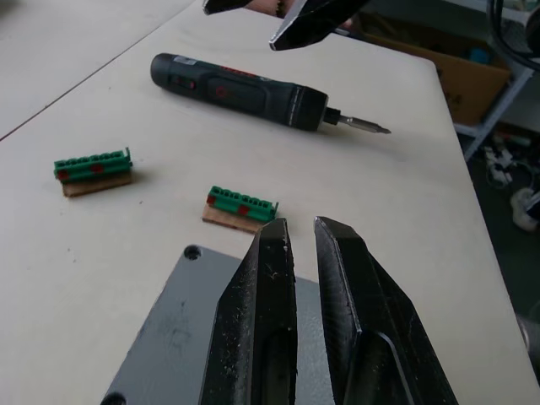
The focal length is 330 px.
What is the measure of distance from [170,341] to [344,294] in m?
0.087

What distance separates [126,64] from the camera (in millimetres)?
352

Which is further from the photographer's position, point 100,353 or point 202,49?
point 202,49

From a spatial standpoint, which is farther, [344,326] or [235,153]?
[235,153]

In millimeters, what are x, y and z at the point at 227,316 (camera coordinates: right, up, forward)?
(-8, -22, 63)

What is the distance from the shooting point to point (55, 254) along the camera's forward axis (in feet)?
0.636

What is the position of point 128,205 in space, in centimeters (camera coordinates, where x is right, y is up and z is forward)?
(-9.8, -0.3, 22.8)

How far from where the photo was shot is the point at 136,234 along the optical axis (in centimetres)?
21.4

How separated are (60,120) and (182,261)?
0.210m

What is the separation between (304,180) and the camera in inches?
10.93

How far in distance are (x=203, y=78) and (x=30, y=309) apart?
22.9cm

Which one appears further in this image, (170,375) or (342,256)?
(170,375)

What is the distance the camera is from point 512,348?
0.206 meters

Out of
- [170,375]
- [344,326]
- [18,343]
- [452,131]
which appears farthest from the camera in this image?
[452,131]

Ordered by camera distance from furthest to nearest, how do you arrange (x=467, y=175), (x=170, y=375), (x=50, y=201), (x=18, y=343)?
(x=467, y=175) > (x=50, y=201) > (x=18, y=343) > (x=170, y=375)

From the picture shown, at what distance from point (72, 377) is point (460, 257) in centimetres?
25.9

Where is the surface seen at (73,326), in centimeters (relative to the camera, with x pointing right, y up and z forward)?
(-10.1, -6.5, 16.9)

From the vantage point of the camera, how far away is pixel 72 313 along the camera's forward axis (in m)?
0.173

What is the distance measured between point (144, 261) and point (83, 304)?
0.039 meters

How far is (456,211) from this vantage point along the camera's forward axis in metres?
0.286

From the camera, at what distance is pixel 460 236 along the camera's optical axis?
26.6 centimetres

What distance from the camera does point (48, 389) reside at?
14.9cm
